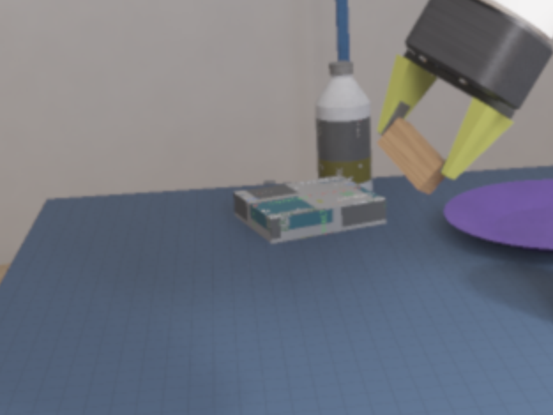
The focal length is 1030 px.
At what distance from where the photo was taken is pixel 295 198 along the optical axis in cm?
116.3

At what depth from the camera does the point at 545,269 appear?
0.98 m

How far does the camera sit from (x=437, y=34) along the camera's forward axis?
62.1cm

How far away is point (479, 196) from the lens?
1.17m

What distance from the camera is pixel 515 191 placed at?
1.19 m

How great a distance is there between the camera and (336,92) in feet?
4.06

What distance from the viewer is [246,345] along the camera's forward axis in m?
0.86

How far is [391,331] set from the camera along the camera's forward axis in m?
0.87
